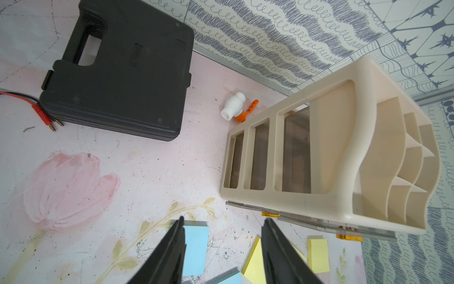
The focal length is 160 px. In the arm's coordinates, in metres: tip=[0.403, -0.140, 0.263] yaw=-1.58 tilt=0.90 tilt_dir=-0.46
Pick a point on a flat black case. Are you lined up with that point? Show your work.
Flat black case: at (118, 71)
Where the gripper would land if lowered vertically: (160, 204)
Offset right in the picture: about -0.097 m
Offset up in the picture: about 0.190 m
Picture right, in the arm's axes = (cos(yaw), sin(yaw)) = (cos(-1.58), sin(-1.58)) = (-0.009, -1.000)
Picture up, in the arm's axes = (-sin(yaw), cos(yaw)) = (1.000, -0.009)
Move = offset right * picture right + offset up * picture up = -0.097 * (-0.009, -1.000) + 0.190 * (1.000, -0.009) = (0.191, 0.095) m
Target = tip + move = (0.403, -0.140) + (0.191, 0.095) = (0.594, -0.045) m
Distance to move = sqrt(0.191^2 + 0.095^2) = 0.213 m
Lined up (within 0.02 m)? 0.213 >= 0.02, so no
